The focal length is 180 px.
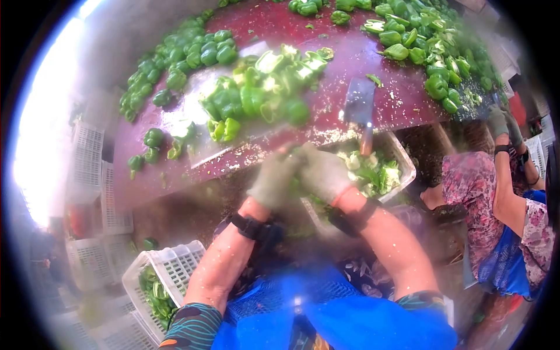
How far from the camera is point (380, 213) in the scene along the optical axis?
0.269 meters

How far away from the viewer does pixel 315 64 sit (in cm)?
45.3

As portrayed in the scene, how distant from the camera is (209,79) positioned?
561mm

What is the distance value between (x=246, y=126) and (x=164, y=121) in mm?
393

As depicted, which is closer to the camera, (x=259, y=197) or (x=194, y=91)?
(x=259, y=197)

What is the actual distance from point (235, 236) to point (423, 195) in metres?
0.762

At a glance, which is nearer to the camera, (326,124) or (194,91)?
(326,124)

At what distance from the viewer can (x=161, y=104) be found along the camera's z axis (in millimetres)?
547

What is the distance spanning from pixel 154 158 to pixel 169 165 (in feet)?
0.278

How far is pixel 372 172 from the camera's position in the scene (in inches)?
19.09

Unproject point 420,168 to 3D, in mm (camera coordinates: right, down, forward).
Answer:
(623, -87, 654)

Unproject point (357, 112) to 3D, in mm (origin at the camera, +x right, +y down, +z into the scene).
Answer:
(204, -214, 457)

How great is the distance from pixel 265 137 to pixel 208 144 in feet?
0.648

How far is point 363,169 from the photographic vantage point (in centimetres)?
48.6

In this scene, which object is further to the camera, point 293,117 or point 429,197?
point 429,197

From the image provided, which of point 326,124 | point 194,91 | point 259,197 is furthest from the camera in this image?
point 194,91

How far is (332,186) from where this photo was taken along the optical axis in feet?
0.955

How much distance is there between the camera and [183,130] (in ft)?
1.666

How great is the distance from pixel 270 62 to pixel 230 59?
0.194m

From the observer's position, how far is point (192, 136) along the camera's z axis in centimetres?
53.5

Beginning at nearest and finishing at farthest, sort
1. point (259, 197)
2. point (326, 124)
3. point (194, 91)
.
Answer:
point (259, 197)
point (326, 124)
point (194, 91)

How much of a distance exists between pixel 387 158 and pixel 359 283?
40.8 cm

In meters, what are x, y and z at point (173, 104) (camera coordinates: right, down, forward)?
(-0.470, -0.345, 0.586)
